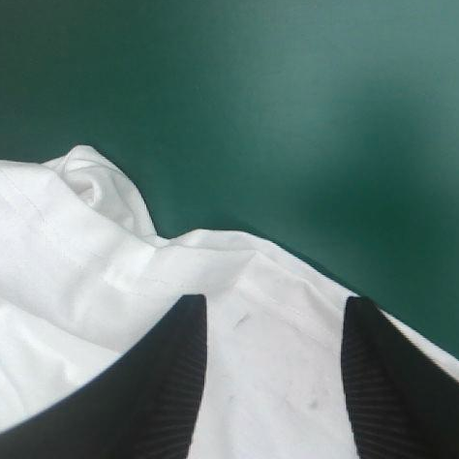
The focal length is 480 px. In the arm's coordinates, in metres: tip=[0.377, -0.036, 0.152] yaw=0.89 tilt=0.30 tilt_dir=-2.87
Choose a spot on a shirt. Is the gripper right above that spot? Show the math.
Shirt: at (57, 276)
Where the gripper would land: (317, 249)
Gap right in the image: about -0.117 m
Gap up in the image: about -0.021 m
Image right, in the arm's axes = (cos(yaw), sin(yaw)) = (cos(0.89), sin(0.89)) = (0.629, 0.777)
Image up, in the arm's axes = (-sin(yaw), cos(yaw)) = (-0.777, 0.629)
Move = gap right * image right + gap up * image up = -0.117 * (0.629, 0.777) + (-0.021) * (-0.777, 0.629) = (-0.057, -0.104) m
New position = tip + move = (0.377, -0.036) + (-0.057, -0.104) = (0.320, -0.140) m
Length of the move = sqrt((-0.057)^2 + (-0.104)^2) = 0.119 m
Lined up (within 0.02 m)? 0.119 >= 0.02, so no
